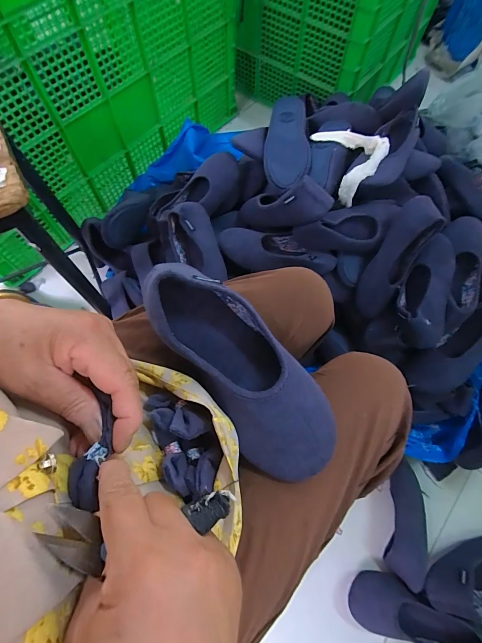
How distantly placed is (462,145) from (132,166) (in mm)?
1064

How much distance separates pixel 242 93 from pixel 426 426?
4.552ft

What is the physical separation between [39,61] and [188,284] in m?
0.678

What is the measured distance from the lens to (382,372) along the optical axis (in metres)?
0.357

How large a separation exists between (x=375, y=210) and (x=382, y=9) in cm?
62.4

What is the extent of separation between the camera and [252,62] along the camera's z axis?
1.162 m

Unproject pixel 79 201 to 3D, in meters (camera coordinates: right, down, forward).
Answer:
(-0.484, -0.359, 0.953)

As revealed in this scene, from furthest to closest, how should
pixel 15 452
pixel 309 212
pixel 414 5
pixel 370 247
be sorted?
pixel 414 5, pixel 370 247, pixel 309 212, pixel 15 452

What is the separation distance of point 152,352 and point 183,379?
6.4cm

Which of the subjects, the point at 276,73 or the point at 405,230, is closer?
the point at 405,230

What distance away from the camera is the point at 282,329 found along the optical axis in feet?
1.231

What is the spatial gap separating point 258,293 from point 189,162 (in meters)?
0.787

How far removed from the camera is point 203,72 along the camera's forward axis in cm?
101.8

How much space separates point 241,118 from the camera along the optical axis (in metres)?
1.227

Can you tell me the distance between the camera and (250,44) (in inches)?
42.75

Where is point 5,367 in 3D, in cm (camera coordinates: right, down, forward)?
(-14.2, 2.8, 19.1)

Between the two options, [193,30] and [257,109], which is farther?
[257,109]

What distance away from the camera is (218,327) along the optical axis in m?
0.346

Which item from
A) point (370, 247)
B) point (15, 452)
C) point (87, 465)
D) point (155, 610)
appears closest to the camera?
point (155, 610)

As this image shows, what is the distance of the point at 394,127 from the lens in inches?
29.37

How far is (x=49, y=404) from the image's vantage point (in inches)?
7.87

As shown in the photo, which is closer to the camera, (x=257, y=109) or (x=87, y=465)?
(x=87, y=465)

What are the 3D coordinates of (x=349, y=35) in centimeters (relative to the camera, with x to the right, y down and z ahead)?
(30.9, -81.5, 90.7)
